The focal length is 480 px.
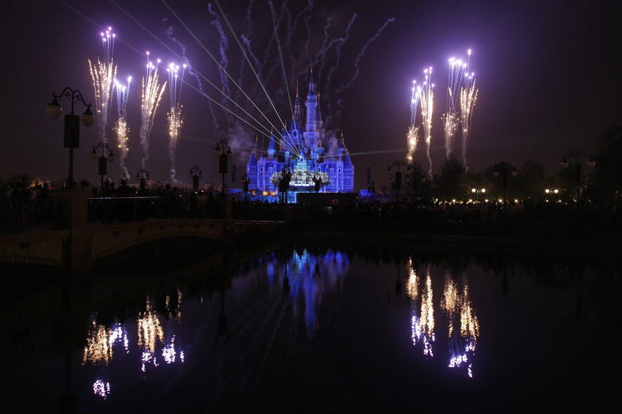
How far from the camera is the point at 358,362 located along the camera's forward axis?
7.68 metres

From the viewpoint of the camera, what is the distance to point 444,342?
886 cm

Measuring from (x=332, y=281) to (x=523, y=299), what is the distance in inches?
230

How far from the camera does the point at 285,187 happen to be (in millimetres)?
41750

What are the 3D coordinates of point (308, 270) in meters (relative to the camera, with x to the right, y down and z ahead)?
(-0.09, 2.44, 18.58)

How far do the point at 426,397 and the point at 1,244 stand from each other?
10.7m

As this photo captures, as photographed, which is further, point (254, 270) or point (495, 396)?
point (254, 270)

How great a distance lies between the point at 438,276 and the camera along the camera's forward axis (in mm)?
16797

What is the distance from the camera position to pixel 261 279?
1639cm

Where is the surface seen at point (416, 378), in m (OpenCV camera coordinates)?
(1.52, 2.48, 6.96)

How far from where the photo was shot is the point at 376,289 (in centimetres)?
1440

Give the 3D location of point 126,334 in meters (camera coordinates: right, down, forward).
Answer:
(-3.63, 2.50, 9.46)

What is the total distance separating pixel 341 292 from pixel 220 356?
6323 millimetres

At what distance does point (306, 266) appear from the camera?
1964 centimetres

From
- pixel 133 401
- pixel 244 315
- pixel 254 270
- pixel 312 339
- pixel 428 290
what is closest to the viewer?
pixel 133 401

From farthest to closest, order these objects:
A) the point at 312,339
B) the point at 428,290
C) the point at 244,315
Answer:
the point at 428,290
the point at 244,315
the point at 312,339

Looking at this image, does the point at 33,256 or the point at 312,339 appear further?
the point at 33,256

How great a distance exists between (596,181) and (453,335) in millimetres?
57420

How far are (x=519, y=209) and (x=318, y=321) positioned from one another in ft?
83.6

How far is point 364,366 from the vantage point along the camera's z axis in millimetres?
7480

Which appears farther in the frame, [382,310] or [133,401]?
[382,310]

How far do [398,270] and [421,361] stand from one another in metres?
10.6

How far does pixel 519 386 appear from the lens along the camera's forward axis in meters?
6.73
